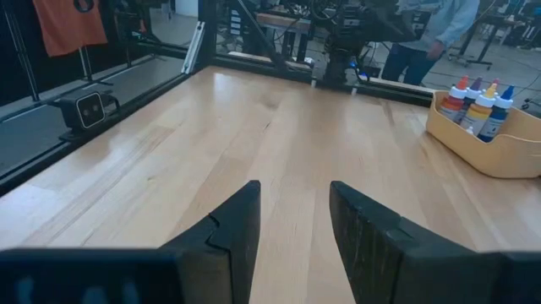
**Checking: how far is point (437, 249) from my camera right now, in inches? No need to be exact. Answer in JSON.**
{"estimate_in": 2}

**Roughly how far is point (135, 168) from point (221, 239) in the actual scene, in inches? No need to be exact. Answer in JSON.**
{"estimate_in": 13}

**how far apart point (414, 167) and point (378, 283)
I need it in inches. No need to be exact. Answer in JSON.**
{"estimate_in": 17}

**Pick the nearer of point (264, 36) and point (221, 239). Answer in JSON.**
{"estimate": "point (221, 239)"}

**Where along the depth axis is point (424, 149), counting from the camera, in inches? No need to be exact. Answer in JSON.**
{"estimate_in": 20}

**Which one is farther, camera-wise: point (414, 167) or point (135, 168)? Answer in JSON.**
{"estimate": "point (414, 167)"}

